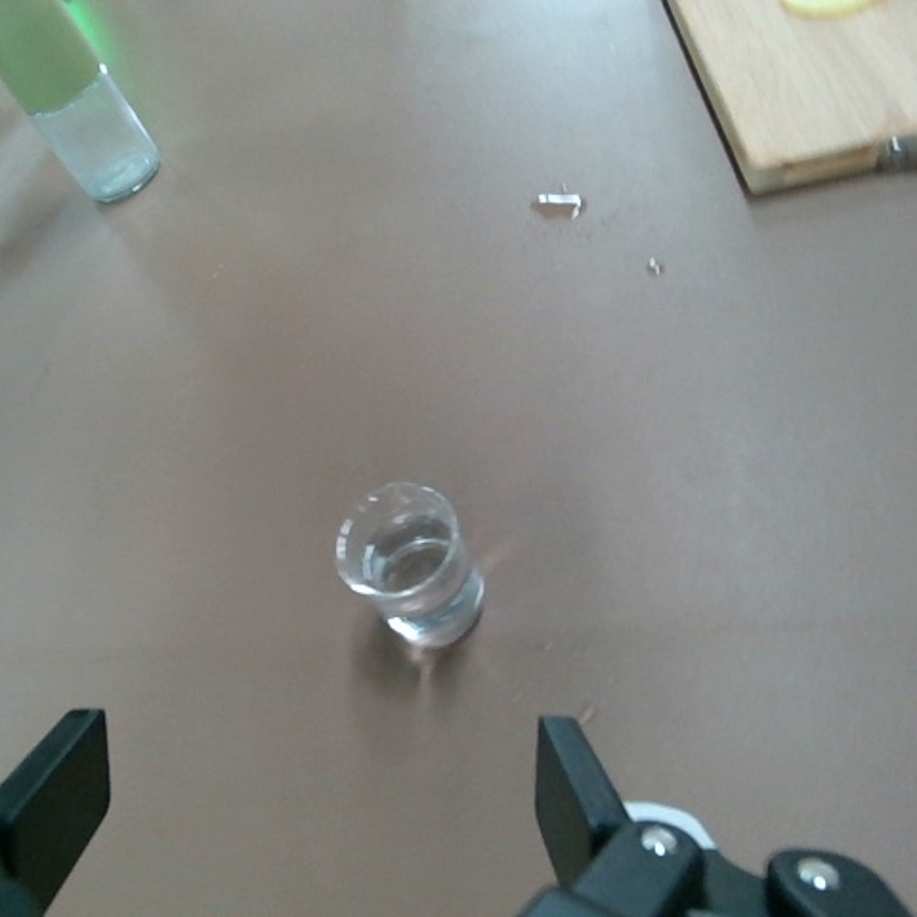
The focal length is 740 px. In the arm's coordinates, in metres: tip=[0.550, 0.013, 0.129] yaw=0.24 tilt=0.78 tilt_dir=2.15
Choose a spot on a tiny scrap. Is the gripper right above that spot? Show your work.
Tiny scrap: pixel (560, 199)
Where the gripper would land: (467, 826)
Offset right in the image ≈ 0.086 m
Offset up in the image ≈ 0.337 m
Image right, in the arm's axes = (cos(yaw), sin(yaw)) = (cos(0.24), sin(0.24)) = (0.971, 0.238)
Image up, in the arm's axes = (-sin(yaw), cos(yaw)) = (-0.238, 0.971)
Move = offset right × image right + offset up × image up = 0.086 × (0.971, 0.238) + 0.337 × (-0.238, 0.971) = (0.003, 0.348) m
Target = tip + move = (0.550, 0.013) + (0.003, 0.348) = (0.553, 0.361) m
Distance to move = √(0.003² + 0.348²) = 0.348 m
Lined up (within 0.02 m)? 0.348 ≥ 0.02, so no
